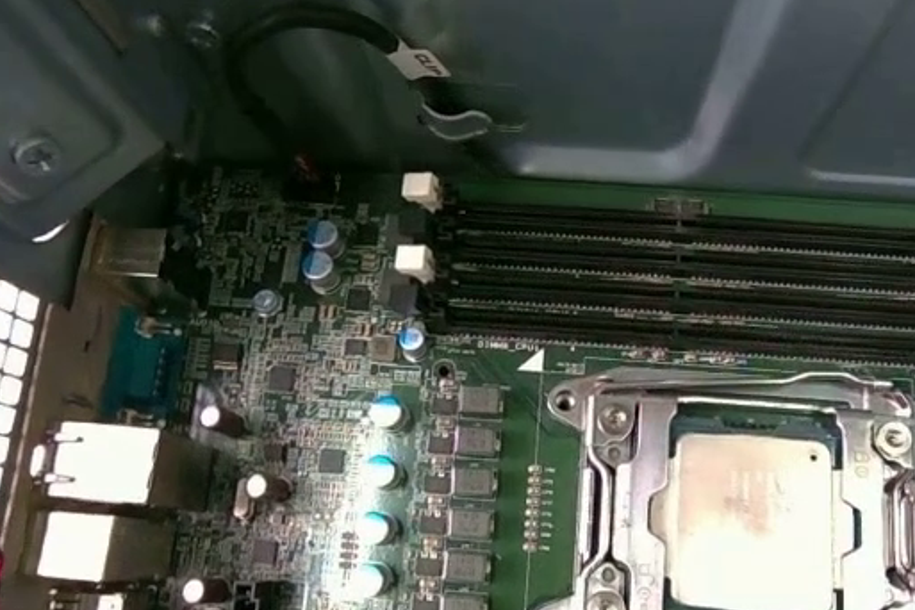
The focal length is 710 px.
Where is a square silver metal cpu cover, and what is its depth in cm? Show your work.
Location: (742, 519)
Edge pixels: (655, 522), (831, 526)
Span in the image = √((831 − 655)² + (526 − 522)²) = 176 px
Actual span ≈ 4.2 cm
Distance from the camera = focal length × actual span ÷ span in the image = 710 × 4.2 ÷ 176 = 16.9 cm
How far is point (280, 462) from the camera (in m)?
0.182
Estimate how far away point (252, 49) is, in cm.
14.7
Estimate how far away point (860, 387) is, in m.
0.180
